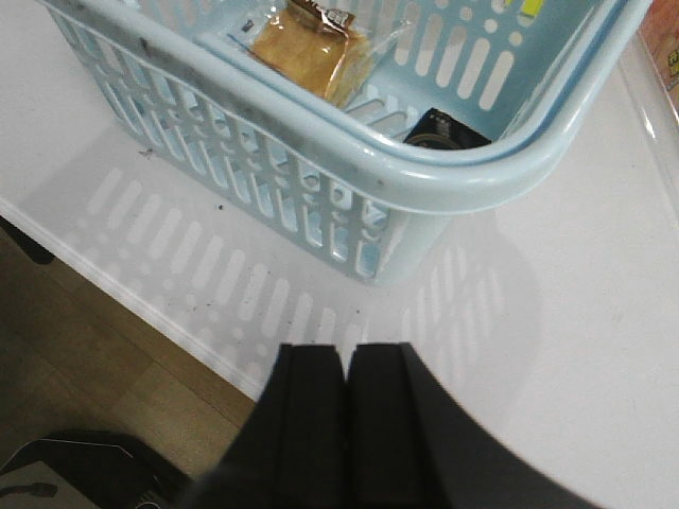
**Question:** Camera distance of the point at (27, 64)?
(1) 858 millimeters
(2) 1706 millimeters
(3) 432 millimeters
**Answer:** (3) 432 millimeters

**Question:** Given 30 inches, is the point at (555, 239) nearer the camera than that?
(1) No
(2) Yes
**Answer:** (2) Yes

